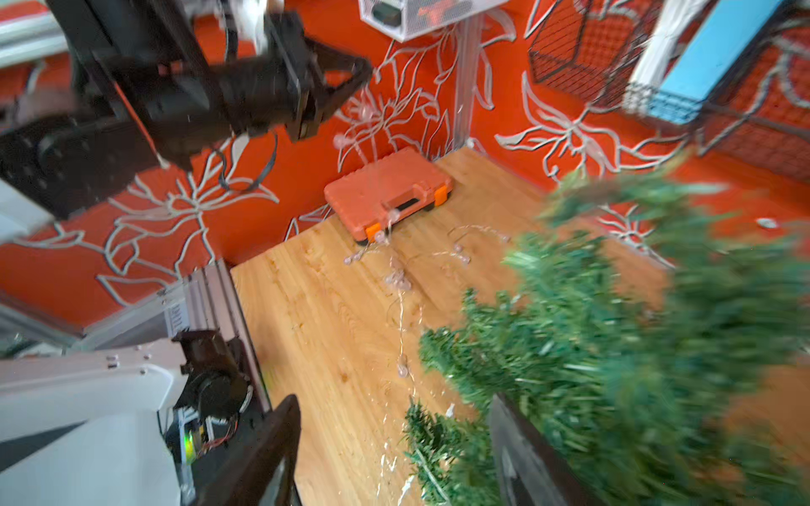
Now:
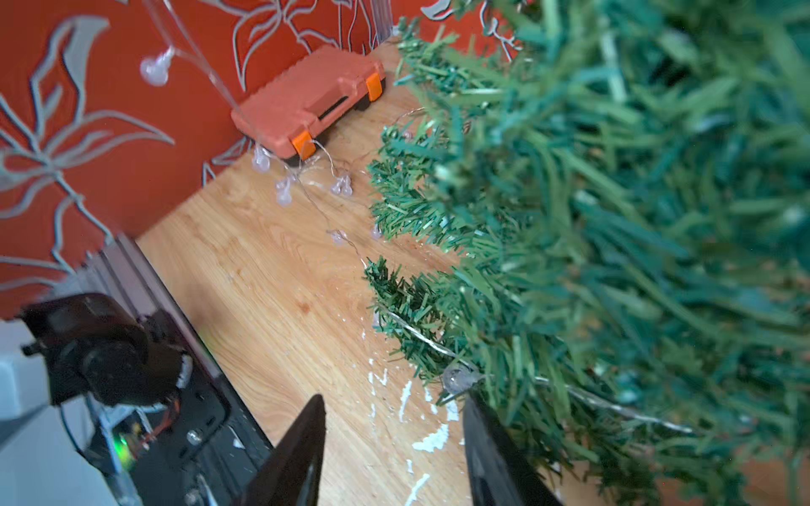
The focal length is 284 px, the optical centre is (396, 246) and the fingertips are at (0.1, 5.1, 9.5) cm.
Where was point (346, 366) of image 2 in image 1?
[365, 442]
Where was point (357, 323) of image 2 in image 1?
[382, 406]
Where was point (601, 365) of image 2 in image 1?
out of view
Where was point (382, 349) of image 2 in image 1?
[397, 438]
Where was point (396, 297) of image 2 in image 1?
[422, 436]
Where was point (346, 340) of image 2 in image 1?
[370, 419]
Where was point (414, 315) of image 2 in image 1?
[432, 456]
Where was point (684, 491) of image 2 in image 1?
out of view
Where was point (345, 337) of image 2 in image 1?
[370, 415]
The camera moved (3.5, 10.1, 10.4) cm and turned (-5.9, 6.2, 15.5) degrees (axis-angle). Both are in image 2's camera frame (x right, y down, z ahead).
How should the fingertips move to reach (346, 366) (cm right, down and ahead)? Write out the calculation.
Same point in image 1: (365, 442)
Lens distortion: small, but non-square pixels can throw off triangulation
Depth by eye ≈ 33.4 cm
Right of the camera ≈ -5.9 cm
Down from the camera ≈ 13.1 cm
Offset = (right, down, depth) - fingertips = (-5.9, 13.1, 33.4) - (0.1, 5.1, 9.5) = (-6.0, 8.0, 23.9) cm
If I closed now, would that point be between the fingertips? no
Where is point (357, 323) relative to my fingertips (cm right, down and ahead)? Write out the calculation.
Same point in image 1: (382, 406)
Lens distortion: small, but non-square pixels can throw off triangulation
Depth by eye ≈ 35.7 cm
Right of the camera ≈ -4.9 cm
Down from the camera ≈ 9.0 cm
Offset = (right, down, depth) - fingertips = (-4.9, 9.0, 35.7) - (0.1, 5.1, 9.5) = (-5.0, 3.9, 26.2) cm
If I closed now, would that point be between the fingertips? no
